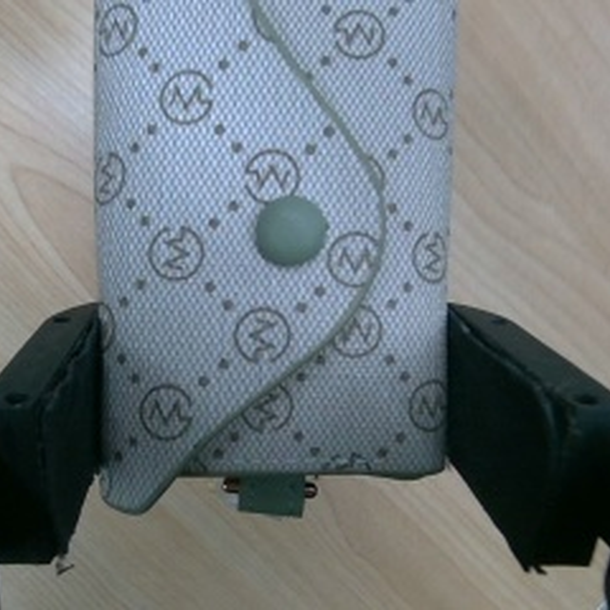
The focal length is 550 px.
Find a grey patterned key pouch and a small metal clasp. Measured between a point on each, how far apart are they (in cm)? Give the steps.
Grey patterned key pouch: at (273, 242), depth ≈ 8.2 cm
Small metal clasp: at (268, 491), depth ≈ 9.1 cm
Gap in the image plane ≈ 4.0 cm
Depth gap = 9.1 - 8.2 = 0.9 cm
Total distance = sqrt(gap in the image plane^2 + depth gap^2) = sqrt(4.0^2 + 0.9^2) = 4.1 cm
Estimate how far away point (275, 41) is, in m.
0.083
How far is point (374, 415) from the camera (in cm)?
8.7
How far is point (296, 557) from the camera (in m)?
0.193
